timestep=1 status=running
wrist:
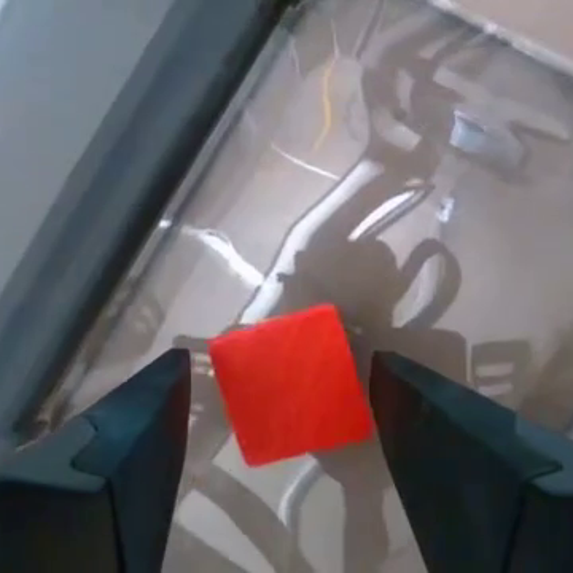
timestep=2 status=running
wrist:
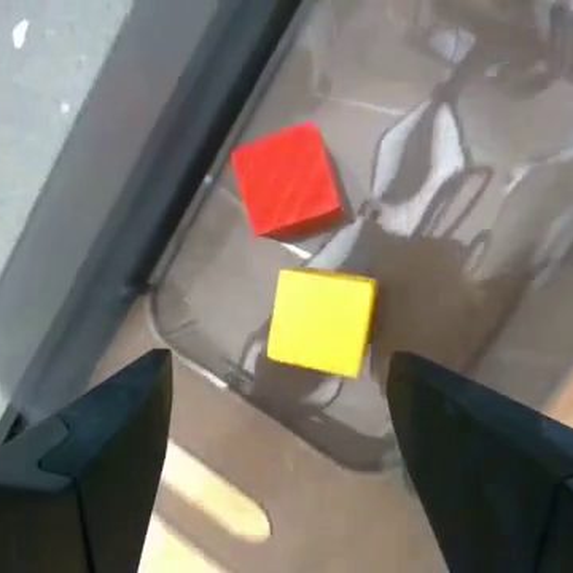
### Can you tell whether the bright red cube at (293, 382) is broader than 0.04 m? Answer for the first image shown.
no

